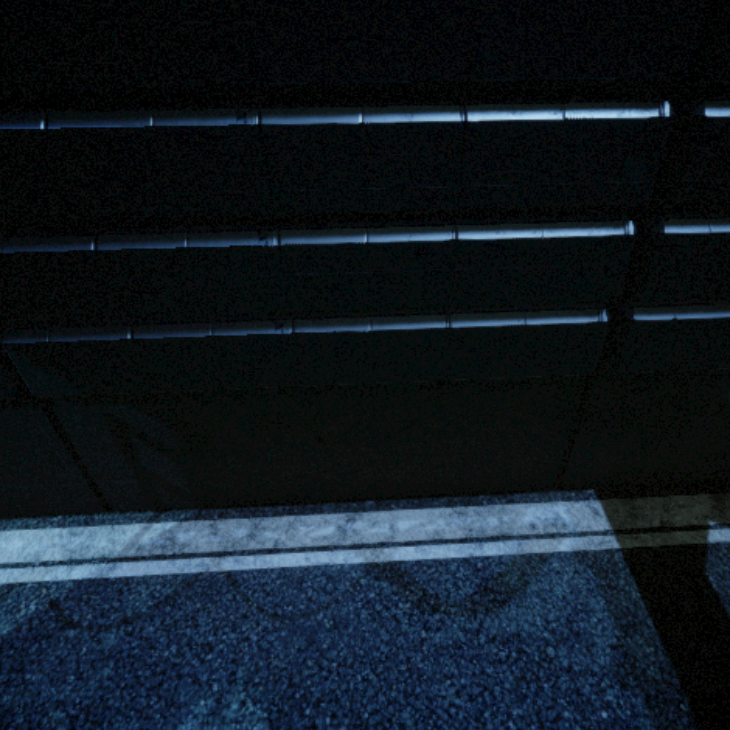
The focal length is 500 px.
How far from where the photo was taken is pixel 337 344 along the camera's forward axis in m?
4.87

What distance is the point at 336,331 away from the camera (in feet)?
15.6

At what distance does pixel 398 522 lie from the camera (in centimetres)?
660

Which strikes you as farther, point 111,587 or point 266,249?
point 111,587

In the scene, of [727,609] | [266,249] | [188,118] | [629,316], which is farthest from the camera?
[727,609]

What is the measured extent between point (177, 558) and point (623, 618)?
528 cm

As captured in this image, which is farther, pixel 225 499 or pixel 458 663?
pixel 225 499

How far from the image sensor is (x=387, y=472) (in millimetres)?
6486

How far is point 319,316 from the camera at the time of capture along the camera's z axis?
190 inches

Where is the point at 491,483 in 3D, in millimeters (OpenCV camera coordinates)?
(1724, 1587, 6670)

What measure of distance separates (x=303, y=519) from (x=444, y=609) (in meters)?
2.11

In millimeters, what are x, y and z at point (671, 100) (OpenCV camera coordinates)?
(2481, -2138, 3758)

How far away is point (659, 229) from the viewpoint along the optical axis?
4134 millimetres

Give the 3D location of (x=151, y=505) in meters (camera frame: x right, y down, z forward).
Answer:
(-2.78, 1.83, 6.84)

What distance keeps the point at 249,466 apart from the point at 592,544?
4415 mm

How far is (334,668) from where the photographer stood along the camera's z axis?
17.6 ft

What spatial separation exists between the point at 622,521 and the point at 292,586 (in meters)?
4.26

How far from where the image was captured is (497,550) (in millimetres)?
6218

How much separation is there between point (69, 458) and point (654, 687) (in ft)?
22.6

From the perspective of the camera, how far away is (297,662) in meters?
5.42

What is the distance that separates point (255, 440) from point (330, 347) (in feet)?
6.05

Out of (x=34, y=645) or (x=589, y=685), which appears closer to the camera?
(x=589, y=685)

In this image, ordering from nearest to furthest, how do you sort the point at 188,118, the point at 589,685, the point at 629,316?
the point at 188,118 → the point at 629,316 → the point at 589,685
